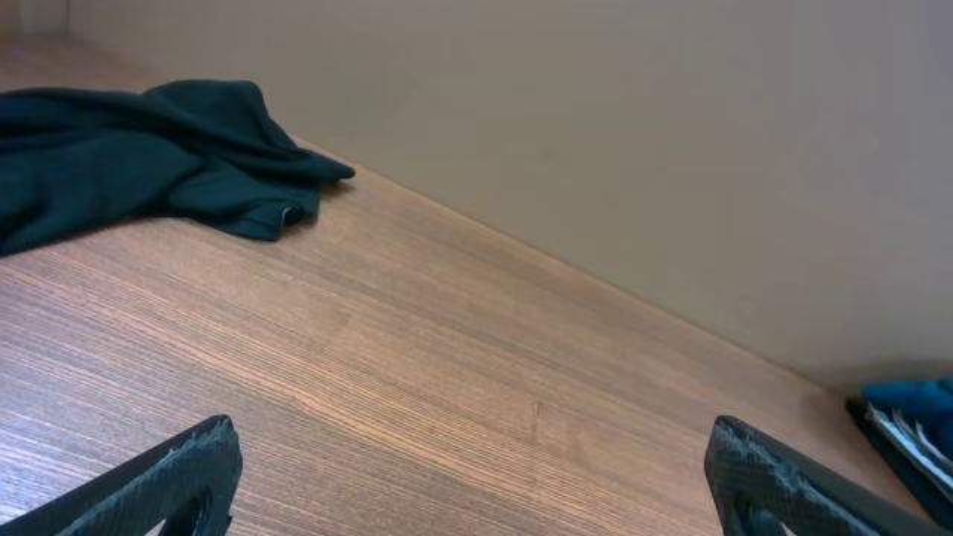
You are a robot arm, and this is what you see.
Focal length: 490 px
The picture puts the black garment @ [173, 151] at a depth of 39.7 centimeters.
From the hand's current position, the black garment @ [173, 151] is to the left.
